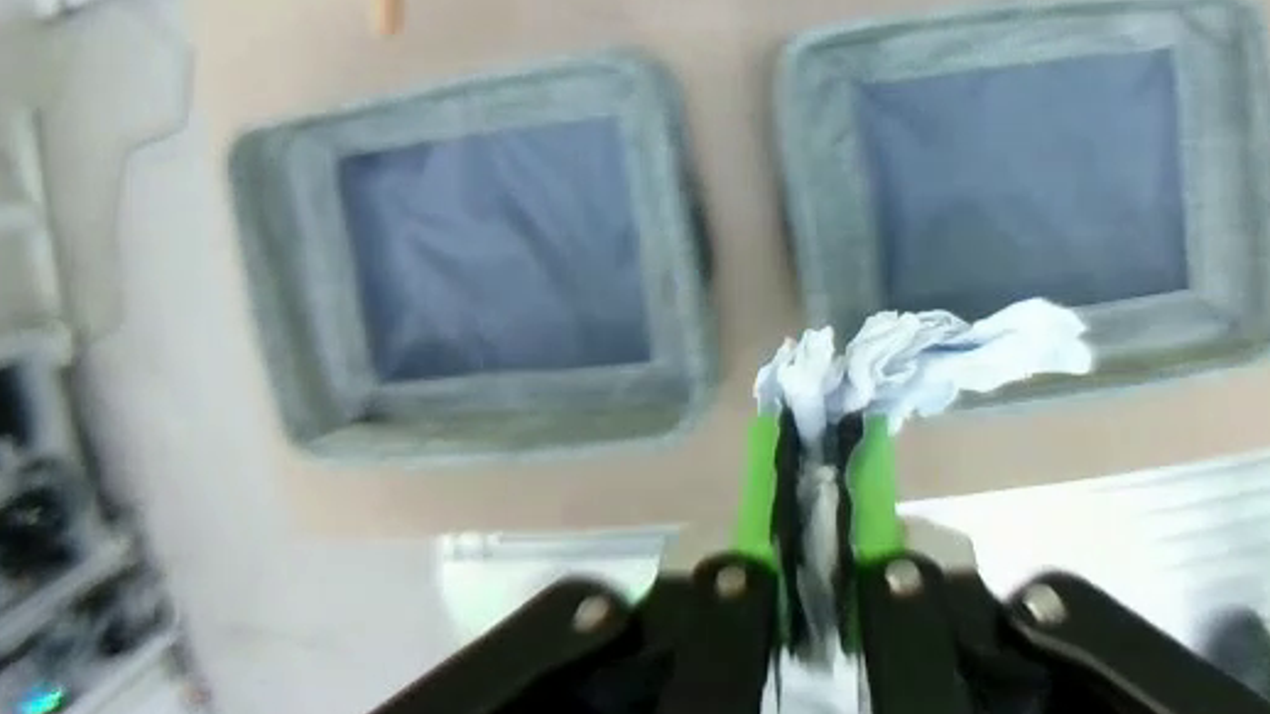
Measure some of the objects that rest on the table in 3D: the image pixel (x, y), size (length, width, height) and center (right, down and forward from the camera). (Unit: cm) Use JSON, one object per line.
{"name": "gray fabric basket", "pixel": [516, 263], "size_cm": [29.9, 22.9, 8.6], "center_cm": [-10.3, -5.4, 54.6]}

